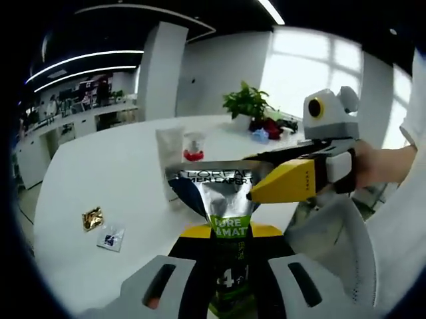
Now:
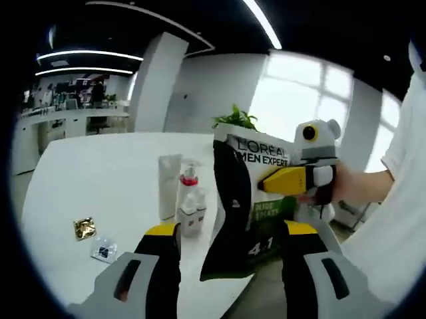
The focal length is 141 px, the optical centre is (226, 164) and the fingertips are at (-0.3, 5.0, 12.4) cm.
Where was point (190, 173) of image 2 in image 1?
[193, 147]
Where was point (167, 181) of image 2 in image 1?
[169, 158]
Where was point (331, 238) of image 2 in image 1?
[354, 216]
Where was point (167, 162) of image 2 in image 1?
[166, 136]
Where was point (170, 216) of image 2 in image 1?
[177, 196]
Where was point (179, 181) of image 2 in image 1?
[182, 157]
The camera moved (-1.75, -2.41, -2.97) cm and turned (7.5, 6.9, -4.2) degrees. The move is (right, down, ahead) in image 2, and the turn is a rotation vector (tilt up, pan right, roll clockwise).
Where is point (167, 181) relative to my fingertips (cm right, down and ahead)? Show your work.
In image 1: (169, 158)
Lens distortion: small
Corrected for the turn = (169, 158) rotated by (-7.5, -6.9, 4.2) degrees = (148, 172)
Disparity in x = 148 - 167 = -19 px
Pixels from centre = 148 - 226 = -78 px
Depth = (focal length × move right - pixels from centre × move ahead) / disparity = (141 × (-1.75) - (-78) × (-2.97)) / (-19) = (-246.75 - 231.66) / (-19) = -478.41 / (-19) = 25.2 cm
Right of the camera ≈ -11.3 cm
Down from the camera ≈ 3.4 cm
From the fingertips = (right, down, depth) - fingertips = (-11.3, 3.4, 25.2) - (-0.3, 5.0, 12.4) = (-11.0, -1.6, 12.8) cm
Would the fingertips close on that exact spot? no
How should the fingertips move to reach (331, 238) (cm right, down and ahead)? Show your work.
In image 1: (354, 216)
Lens distortion: too large to triangulate
Estimated depth ≈ 18.6 cm
Right of the camera ≈ 20.1 cm
Down from the camera ≈ 14.4 cm
From the fingertips = (right, down, depth) - fingertips = (20.1, 14.4, 18.6) - (-0.3, 5.0, 12.4) = (20.4, 9.4, 6.2) cm
Would the fingertips close on that exact spot? no
